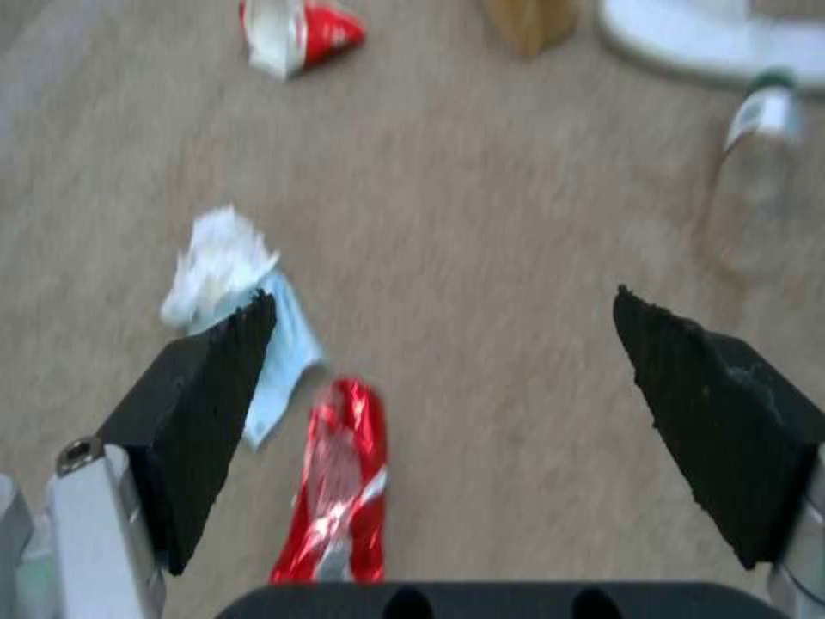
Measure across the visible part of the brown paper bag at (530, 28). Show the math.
Actual size ≈ 9.0 cm
Opposite edges: (497, 28), (572, 28)
Size in the image = 572 − 497 = 75 px
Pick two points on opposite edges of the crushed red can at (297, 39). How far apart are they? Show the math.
Actual size ≈ 15.2 cm
Opposite edges: (246, 39), (364, 39)
Size in the image = 364 − 246 = 118 px
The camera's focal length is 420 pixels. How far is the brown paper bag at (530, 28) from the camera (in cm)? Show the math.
Distance = focal length × actual size / size in the image = 420 × 9.0 / 75 = 50.4 cm
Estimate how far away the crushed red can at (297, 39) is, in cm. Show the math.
Distance = focal length × actual size / size in the image = 420 × 15.2 / 118 = 54.1 cm
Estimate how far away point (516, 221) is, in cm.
39.6
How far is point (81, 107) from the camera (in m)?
0.519
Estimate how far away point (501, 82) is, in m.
0.487
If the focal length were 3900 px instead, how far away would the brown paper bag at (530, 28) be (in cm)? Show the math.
Distance = focal length × actual size / size in the image = 3900 × 9.0 / 75 = 468.0 cm
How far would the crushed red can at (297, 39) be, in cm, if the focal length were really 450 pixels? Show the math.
Distance = focal length × actual size / size in the image = 450 × 15.2 / 118 = 58.0 cm
